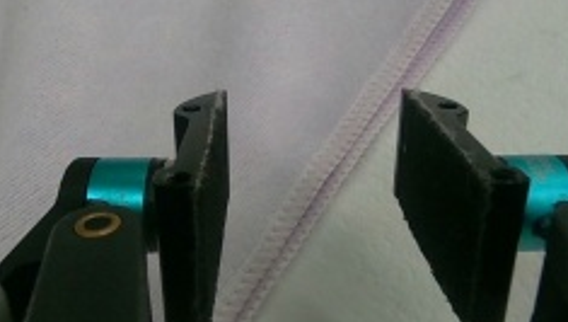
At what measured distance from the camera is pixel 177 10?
0.184 meters

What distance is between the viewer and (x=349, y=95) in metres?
0.159

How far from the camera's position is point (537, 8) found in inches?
6.65

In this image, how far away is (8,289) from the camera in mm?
67

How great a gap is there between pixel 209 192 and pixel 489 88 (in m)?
0.108

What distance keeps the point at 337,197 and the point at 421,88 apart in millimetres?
44

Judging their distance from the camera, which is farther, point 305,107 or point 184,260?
point 305,107

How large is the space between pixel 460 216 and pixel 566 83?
0.320 ft

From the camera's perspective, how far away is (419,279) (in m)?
0.131

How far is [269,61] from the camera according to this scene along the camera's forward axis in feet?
0.554

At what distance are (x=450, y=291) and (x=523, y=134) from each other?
79 millimetres

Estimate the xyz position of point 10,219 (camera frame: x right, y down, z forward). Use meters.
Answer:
(-0.079, 0.017, 0.150)

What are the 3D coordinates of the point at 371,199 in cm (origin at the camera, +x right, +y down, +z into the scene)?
(2.3, 1.0, 14.3)

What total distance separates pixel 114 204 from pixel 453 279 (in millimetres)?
53

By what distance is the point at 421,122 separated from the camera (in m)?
0.094

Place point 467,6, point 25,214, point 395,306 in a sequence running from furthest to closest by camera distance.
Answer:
point 467,6, point 25,214, point 395,306

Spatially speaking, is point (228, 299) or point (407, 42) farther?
point (407, 42)

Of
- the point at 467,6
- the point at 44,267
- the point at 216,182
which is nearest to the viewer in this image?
the point at 44,267

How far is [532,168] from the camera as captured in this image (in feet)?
0.262

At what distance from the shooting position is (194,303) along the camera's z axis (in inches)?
3.05

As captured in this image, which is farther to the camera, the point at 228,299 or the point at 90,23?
the point at 90,23

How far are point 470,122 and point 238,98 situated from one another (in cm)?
6.9

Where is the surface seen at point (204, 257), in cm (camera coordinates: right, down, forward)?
(-1.2, 1.4, 7.7)
